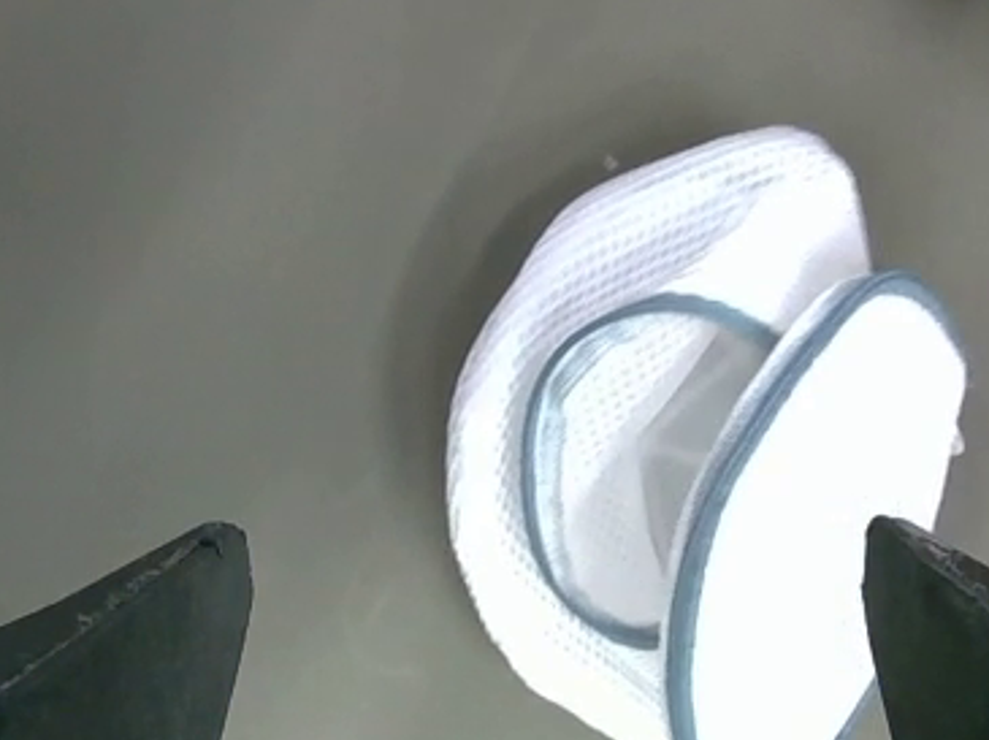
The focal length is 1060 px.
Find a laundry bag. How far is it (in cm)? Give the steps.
Pixel: (697, 397)
Edge pixels: (559, 702), (860, 215)
Size in the image = sqrt((860 - 559)^2 + (702 - 215)^2) = 573 px
Actual size: about 16.2 cm
Depth = focal length * actual size / size in the image = 1060 * 16.2 / 573 = 30.0 cm
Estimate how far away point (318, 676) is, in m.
0.300
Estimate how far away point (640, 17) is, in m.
0.318
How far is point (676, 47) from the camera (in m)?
0.325
